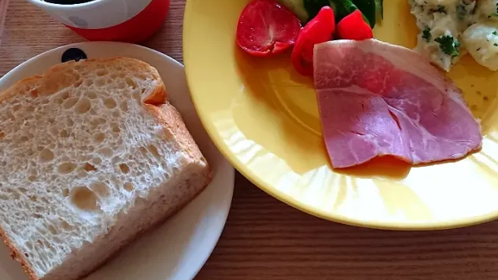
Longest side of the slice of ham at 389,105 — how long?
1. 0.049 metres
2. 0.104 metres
2
